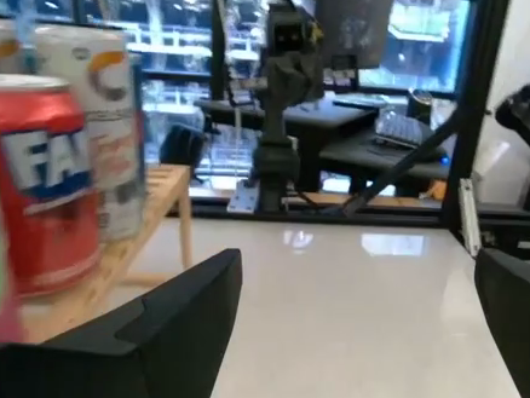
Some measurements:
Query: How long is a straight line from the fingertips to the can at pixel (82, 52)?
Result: 23.7 centimetres.
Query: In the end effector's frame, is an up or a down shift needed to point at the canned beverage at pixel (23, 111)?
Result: Up.
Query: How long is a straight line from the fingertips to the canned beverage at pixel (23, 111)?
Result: 19.1 centimetres.
